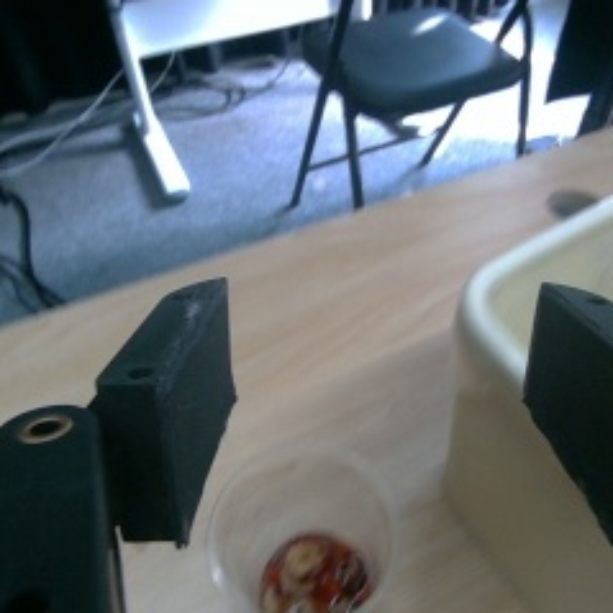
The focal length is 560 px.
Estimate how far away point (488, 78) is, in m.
1.063
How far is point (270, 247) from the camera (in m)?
0.458
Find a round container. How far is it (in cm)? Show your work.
Pixel: (309, 491)
Edge pixels: (211, 533), (393, 529)
Span in the image = √((393 − 211)² + (533 − 529)²) = 182 px
Actual span ≈ 9.3 cm
Distance from the camera = focal length × actual span ÷ span in the image = 560 × 9.3 ÷ 182 = 28.6 cm
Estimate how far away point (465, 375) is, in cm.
22.5
